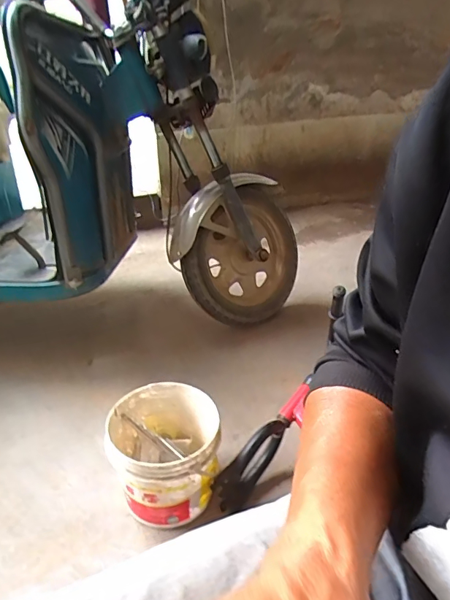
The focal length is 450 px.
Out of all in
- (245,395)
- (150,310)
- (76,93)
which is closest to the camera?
(76,93)

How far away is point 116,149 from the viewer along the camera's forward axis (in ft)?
3.94

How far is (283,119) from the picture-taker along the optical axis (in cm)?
222.8

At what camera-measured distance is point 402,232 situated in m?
0.25

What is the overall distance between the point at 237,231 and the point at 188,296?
0.37 m

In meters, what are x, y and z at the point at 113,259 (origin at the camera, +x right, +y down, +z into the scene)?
(-0.332, -0.121, 1.334)

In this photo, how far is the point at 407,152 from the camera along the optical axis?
0.25 m

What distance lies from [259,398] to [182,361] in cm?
26.4

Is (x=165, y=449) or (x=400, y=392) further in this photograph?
(x=165, y=449)

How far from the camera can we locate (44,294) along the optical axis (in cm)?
112.0

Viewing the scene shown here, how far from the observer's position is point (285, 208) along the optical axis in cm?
240.1

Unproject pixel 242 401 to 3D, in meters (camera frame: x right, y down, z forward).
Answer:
(0.047, 0.266, 1.167)

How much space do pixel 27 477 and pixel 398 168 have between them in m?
0.96

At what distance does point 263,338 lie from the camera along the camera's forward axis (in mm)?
1373

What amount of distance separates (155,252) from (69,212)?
942mm

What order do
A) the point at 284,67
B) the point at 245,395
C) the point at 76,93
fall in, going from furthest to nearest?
the point at 284,67 → the point at 245,395 → the point at 76,93

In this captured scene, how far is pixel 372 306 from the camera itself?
0.955ft

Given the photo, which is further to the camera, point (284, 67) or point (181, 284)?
point (284, 67)

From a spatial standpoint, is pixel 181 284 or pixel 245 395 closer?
pixel 245 395

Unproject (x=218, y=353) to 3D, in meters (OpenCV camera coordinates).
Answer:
(-0.021, 0.159, 1.324)

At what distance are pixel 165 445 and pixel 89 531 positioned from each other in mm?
209

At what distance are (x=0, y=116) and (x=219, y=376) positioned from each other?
3.827ft

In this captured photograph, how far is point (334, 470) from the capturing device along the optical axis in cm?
23.4
